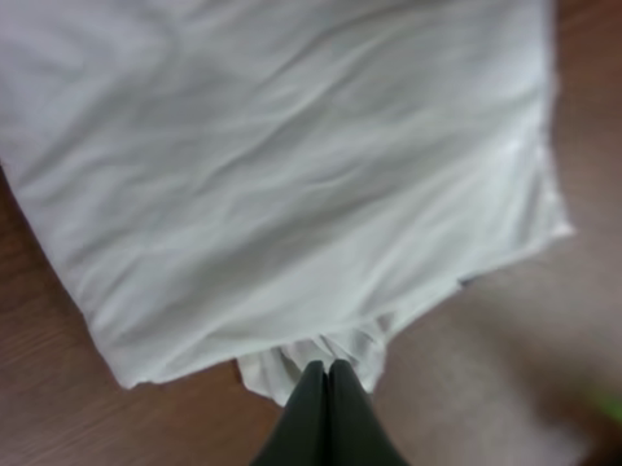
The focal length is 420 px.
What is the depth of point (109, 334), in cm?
16.0
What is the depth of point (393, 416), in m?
0.239
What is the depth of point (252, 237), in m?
0.174
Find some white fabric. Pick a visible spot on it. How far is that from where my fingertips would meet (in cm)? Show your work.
Where the fingertips would meet: pixel (328, 382), depth ≈ 9.5 cm
White fabric: pixel (281, 181), depth ≈ 17.7 cm
Forward = object depth - fingertip depth = 17.7 - 9.5 = 8.2 cm
Right of the fingertips ≈ -2.0 cm
Down from the fingertips ≈ -5.5 cm
Total distance = √(forward² + right² + down²) = √(8.2² + (-2.0)² + (-5.5)²) = 10.1 cm
